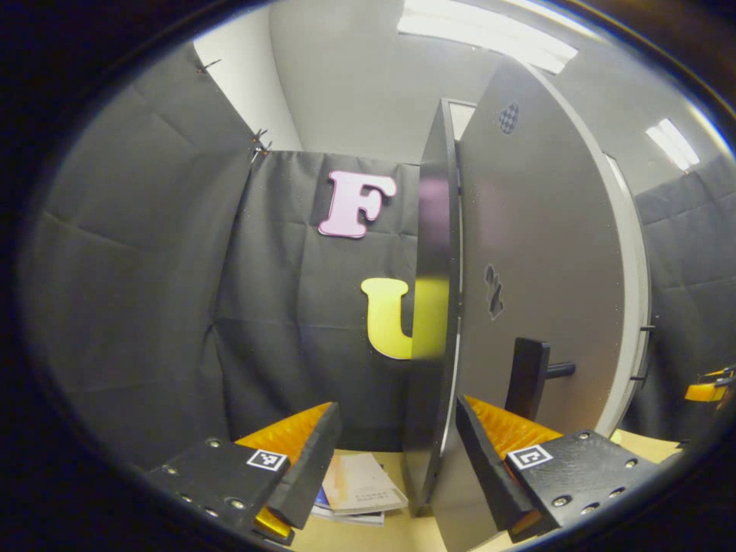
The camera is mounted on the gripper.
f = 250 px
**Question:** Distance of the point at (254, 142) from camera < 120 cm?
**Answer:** Yes.

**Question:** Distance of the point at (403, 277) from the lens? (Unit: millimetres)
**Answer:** 860

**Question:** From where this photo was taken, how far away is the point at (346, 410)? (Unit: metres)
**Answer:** 0.780

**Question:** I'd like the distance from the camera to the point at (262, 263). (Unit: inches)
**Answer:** 32.9

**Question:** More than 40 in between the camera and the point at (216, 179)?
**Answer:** No.

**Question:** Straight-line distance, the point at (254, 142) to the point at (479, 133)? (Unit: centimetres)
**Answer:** 95.0

